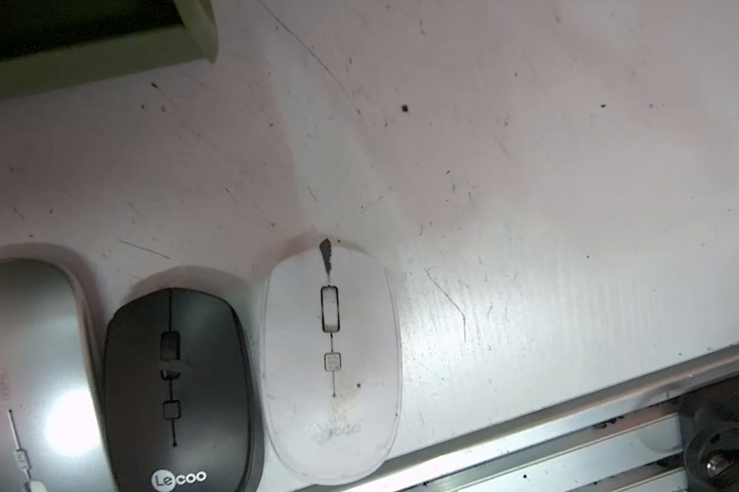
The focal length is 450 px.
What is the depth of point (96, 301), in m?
0.191
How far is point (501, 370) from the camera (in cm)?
21.6
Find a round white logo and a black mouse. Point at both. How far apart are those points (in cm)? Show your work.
Round white logo: at (163, 478), depth ~ 17.7 cm
Black mouse: at (181, 414), depth ~ 17.5 cm
Offset in the image plane ~ 2.5 cm
Depth offset = 17.7 - 17.5 = 0.2 cm
Distance = sqrt(offset in the image plane**2 + depth offset**2) = sqrt(2.5**2 + 0.2**2) = 2.5 cm
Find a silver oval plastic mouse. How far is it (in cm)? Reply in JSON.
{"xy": [11, 319], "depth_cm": 17.1}
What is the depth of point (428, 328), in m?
0.209
